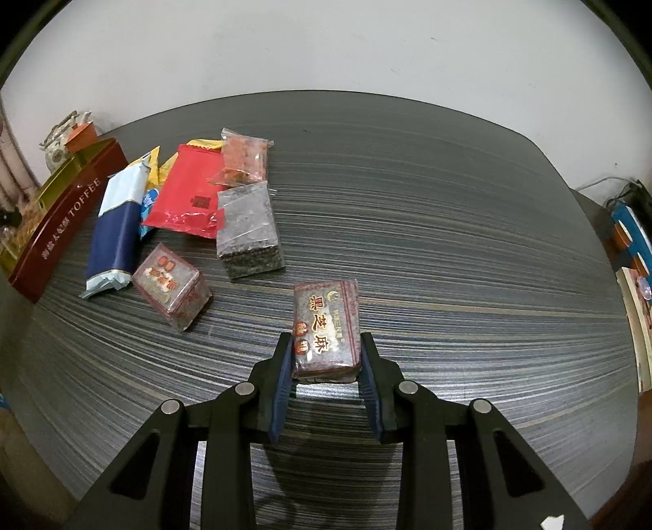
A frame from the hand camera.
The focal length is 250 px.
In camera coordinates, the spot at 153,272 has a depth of 5.0 in.
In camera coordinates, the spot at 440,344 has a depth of 5.0 in.
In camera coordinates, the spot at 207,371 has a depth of 4.8 in.
